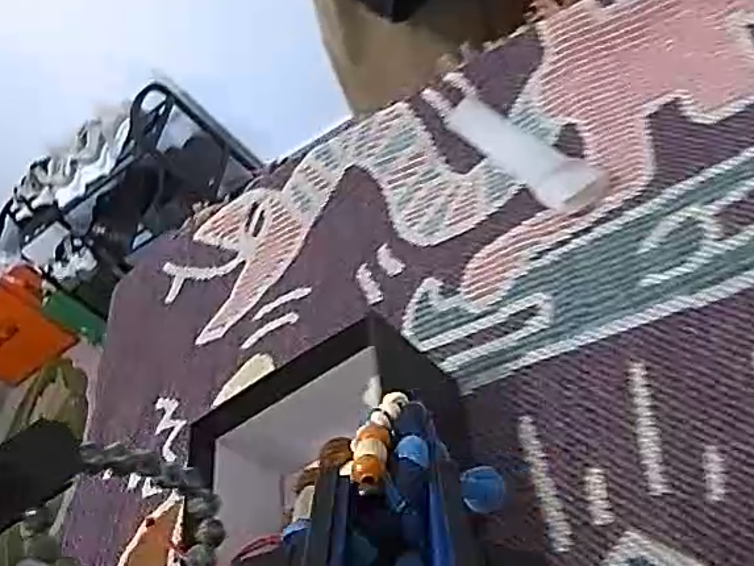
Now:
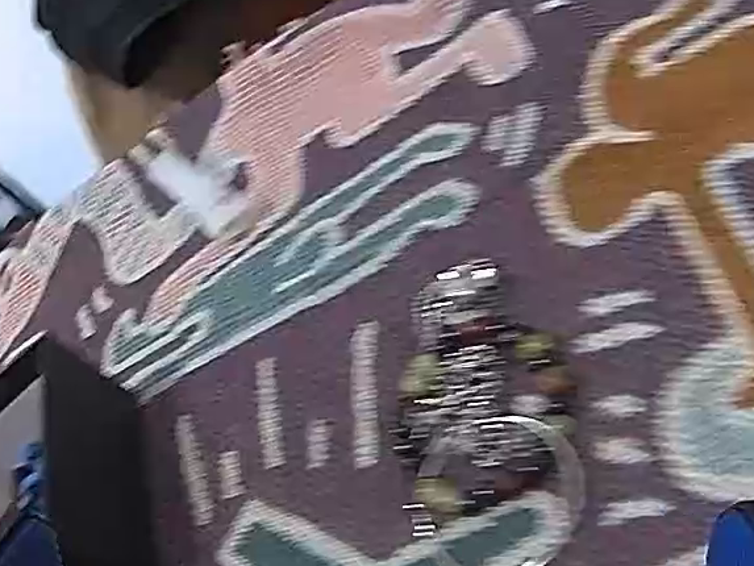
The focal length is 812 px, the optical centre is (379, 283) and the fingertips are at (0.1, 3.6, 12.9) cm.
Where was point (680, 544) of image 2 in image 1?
out of view
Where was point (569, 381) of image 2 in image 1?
out of view
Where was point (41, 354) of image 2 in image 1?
[366, 328]
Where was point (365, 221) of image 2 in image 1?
[746, 217]
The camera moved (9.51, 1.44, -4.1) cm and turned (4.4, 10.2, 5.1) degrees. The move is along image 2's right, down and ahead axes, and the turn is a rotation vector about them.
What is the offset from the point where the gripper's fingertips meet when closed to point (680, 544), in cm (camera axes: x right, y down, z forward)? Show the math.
Match in image 1: out of view, so can't triangulate
Depth by eye ≈ 20.0 cm
Right of the camera ≈ 8.1 cm
Down from the camera ≈ 7.0 cm
From the fingertips = (right, down, depth) - fingertips = (8.1, 7.0, 20.0) - (0.1, 3.6, 12.9) = (8.0, 3.4, 7.1) cm
If I closed now, would that point be between the fingertips? no
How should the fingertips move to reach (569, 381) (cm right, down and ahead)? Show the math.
Match in image 1: out of view, so can't triangulate
Depth by eye ≈ 24.9 cm
Right of the camera ≈ 6.0 cm
Down from the camera ≈ 3.1 cm
From the fingertips = (right, down, depth) - fingertips = (6.0, 3.1, 24.9) - (0.1, 3.6, 12.9) = (5.9, -0.5, 12.0) cm
If I closed now, would that point be between the fingertips? no
